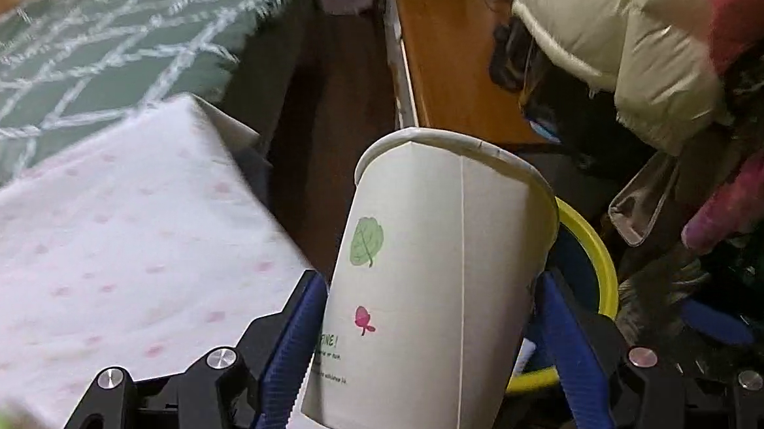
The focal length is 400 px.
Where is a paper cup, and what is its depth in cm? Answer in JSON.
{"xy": [430, 305], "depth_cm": 9.2}
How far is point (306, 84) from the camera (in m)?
2.052
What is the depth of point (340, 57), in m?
2.305
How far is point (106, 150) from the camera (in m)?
0.308
